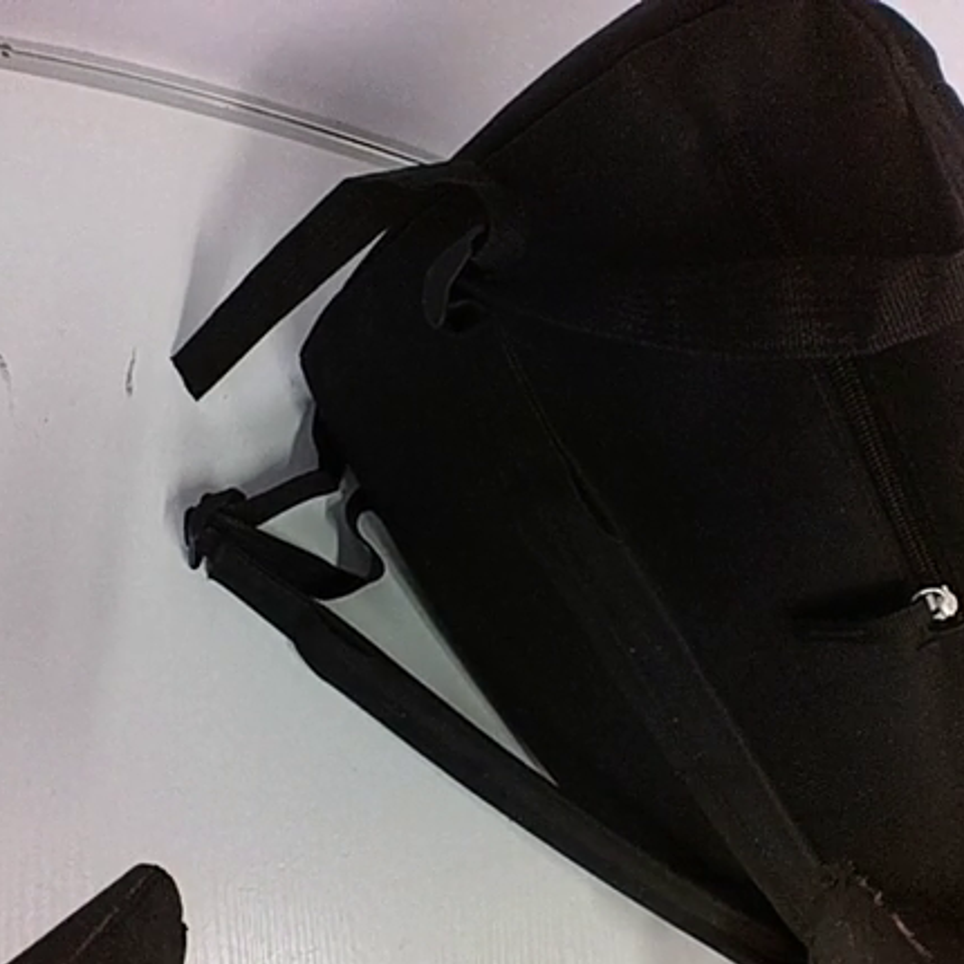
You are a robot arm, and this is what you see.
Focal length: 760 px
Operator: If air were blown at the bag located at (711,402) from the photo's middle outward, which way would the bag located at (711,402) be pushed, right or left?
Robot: Right
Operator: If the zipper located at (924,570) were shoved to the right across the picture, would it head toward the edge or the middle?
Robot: The edge
